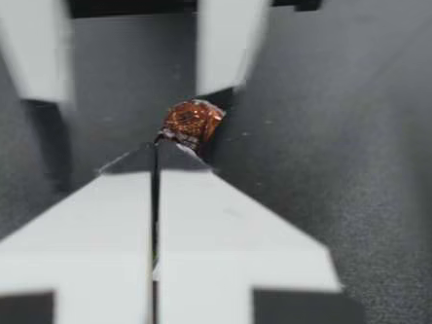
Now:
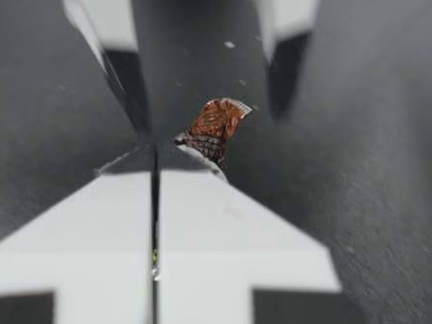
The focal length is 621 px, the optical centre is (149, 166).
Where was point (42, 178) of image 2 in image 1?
[29, 206]
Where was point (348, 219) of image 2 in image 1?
[344, 250]
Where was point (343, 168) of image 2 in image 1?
[339, 196]
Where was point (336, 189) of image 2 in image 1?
[330, 218]
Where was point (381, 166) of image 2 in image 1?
[378, 194]
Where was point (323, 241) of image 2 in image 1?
hidden
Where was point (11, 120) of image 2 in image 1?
out of view
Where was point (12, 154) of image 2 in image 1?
out of view
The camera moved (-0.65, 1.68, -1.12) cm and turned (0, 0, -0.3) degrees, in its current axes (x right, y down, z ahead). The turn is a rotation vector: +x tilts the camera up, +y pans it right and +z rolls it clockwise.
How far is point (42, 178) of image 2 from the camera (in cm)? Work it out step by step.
In image 1: (29, 206)
Lens distortion: small
Without the rotation = (29, 206) rotated by (0, 0, 0.3) degrees = (29, 205)
Shift in y = 205 - 178 = 27 px
Pixels from centre = 205 - 166 = 39 px
Depth = (focal length × move down - pixels from centre × move ahead) / shift = (621 × 1.68 - 39 × (-1.12)) / 27 = (1043.28 - (-43.68)) / 27 = 1086.96 / 27 = 40.3 cm
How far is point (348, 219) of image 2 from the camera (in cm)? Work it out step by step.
In image 1: (344, 250)
Lens distortion: small
Without the rotation = (344, 250) rotated by (0, 0, 0.3) degrees = (344, 251)
Shift in y = 251 - 219 = 32 px
Pixels from centre = 251 - 166 = 85 px
Depth = (focal length × move down - pixels from centre × move ahead) / shift = (621 × 1.68 - 85 × (-1.12)) / 32 = (1043.28 - (-95.2)) / 32 = 1138.48 / 32 = 35.6 cm
